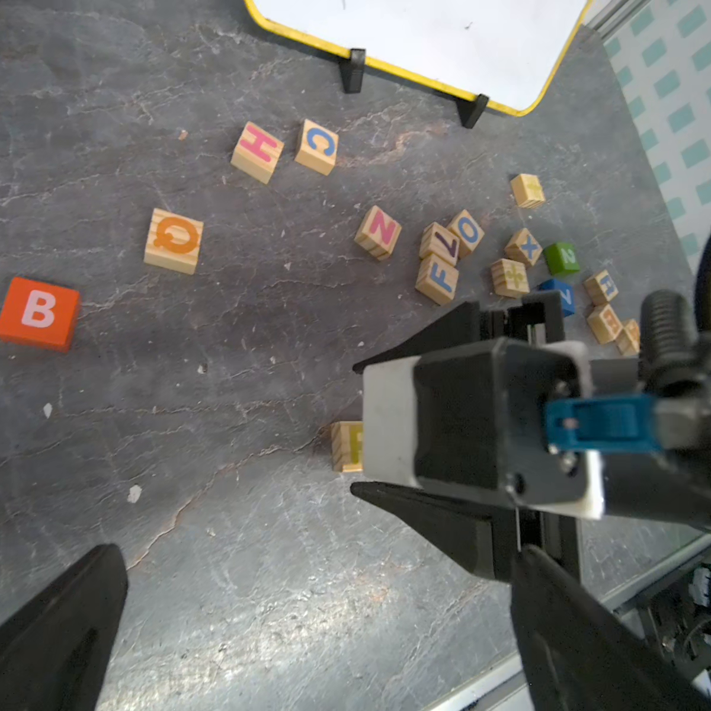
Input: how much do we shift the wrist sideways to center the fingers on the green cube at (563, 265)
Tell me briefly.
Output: Best guess: 26.3 centimeters to the right.
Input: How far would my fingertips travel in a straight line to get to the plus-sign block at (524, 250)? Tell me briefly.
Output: About 39.1 centimeters from the plus-sign block at (524, 250).
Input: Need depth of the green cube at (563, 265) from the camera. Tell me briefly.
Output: Approximately 41.8 centimeters.
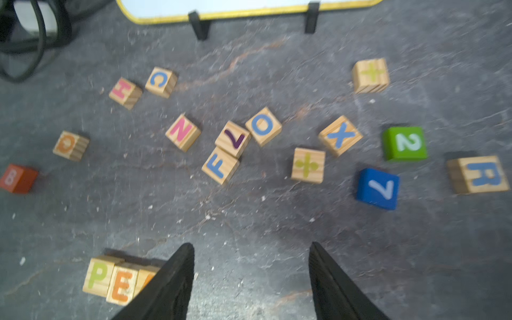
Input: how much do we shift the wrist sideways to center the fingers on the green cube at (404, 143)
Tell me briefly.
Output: Best guess: 14.6 centimeters to the right.
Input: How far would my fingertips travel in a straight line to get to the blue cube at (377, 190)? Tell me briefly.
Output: About 13.8 centimeters from the blue cube at (377, 190).
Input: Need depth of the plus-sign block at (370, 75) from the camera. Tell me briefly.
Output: Approximately 19.6 centimeters.
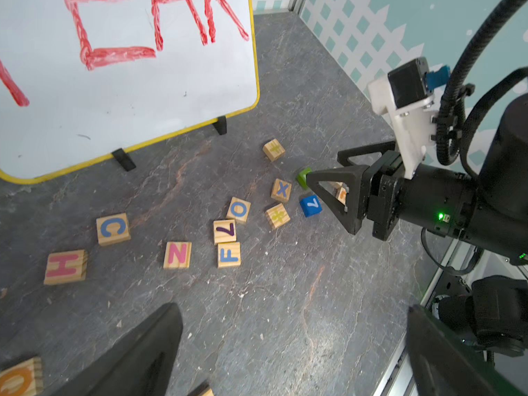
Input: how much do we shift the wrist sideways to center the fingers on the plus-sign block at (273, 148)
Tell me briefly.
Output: Best guess: 3.2 centimeters to the left.
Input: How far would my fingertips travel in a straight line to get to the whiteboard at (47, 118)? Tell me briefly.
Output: About 32.7 centimeters from the whiteboard at (47, 118).
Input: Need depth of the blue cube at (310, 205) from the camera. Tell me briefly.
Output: Approximately 40.3 centimeters.
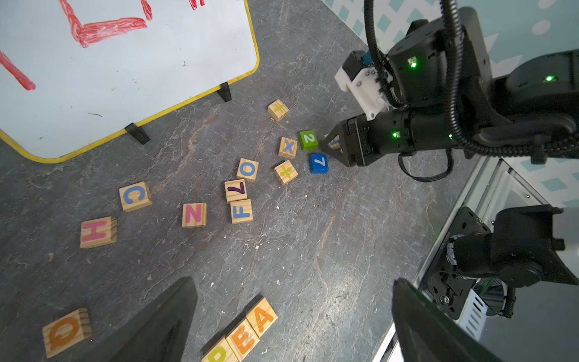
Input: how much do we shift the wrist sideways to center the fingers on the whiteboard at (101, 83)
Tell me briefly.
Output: Best guess: 24.1 centimeters to the left.
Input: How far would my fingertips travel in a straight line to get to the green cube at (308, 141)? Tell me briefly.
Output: About 30.0 centimeters from the green cube at (308, 141).
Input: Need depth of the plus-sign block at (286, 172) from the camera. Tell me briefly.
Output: Approximately 34.0 centimeters.
